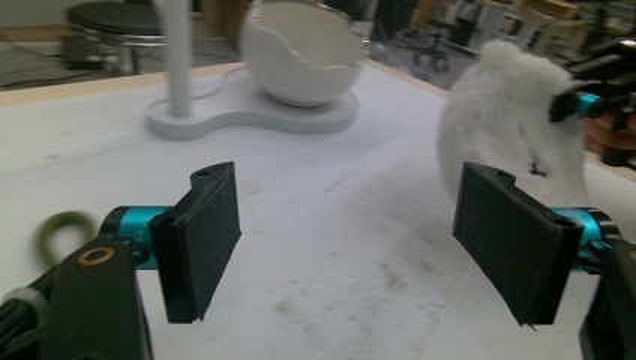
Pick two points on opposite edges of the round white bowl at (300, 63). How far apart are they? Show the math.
Physical span ≈ 13.0 cm
Edges: (241, 52), (364, 57)
Apparent span = √((364 − 241)² + (57 − 52)²) = 123 px
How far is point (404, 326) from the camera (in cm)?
18.6
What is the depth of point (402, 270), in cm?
22.0
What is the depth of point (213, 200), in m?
0.084
